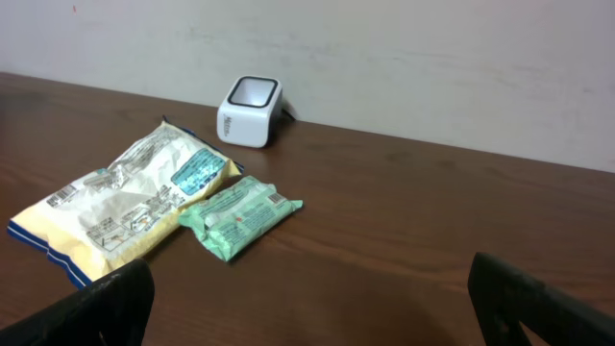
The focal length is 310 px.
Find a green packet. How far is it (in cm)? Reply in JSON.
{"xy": [229, 219], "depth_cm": 31.8}
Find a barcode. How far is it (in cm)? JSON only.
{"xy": [62, 195], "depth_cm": 29.4}
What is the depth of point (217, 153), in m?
0.37
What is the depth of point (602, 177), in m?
0.50
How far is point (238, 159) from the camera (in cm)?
48.1
